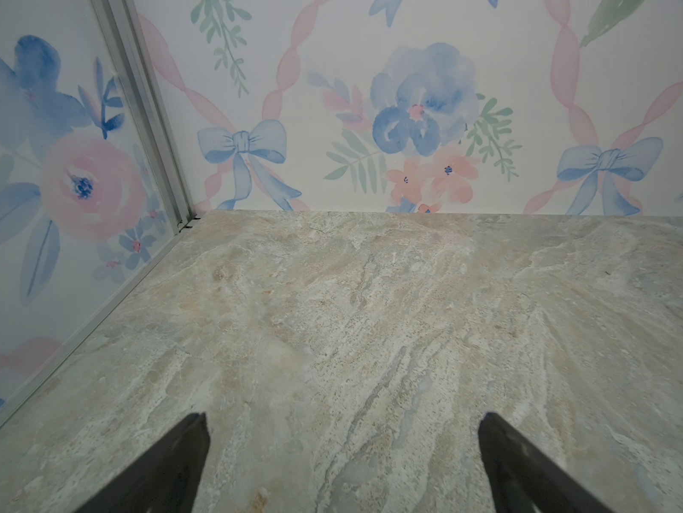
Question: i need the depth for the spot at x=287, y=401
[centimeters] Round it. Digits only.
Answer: 22

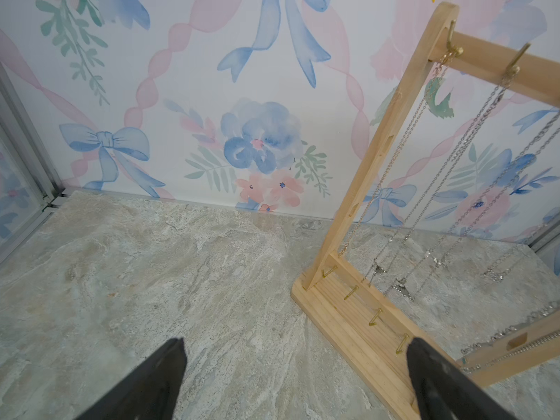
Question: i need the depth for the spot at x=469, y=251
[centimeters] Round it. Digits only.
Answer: 54

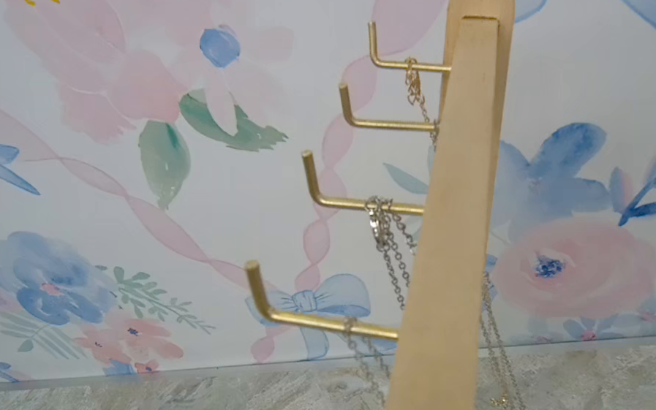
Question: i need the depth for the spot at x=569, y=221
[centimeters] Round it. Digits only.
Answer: 41

